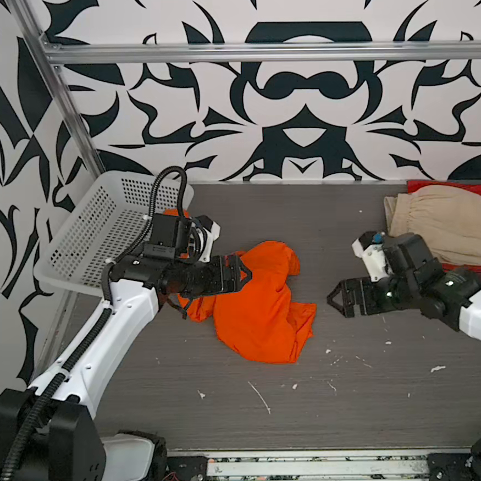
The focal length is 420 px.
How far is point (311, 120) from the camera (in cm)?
112.7
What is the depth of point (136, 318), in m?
0.54
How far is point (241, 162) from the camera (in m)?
1.23
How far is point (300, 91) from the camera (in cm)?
105.8
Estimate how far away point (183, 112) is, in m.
1.10
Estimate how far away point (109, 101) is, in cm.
106.6
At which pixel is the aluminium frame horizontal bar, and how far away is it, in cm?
(454, 45), 97.4 cm
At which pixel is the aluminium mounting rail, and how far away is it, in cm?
(387, 472), 76.7 cm
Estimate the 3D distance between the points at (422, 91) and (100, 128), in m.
0.86
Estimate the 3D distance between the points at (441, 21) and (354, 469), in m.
0.95
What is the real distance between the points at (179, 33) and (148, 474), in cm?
87.3
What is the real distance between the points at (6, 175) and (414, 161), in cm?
103.2
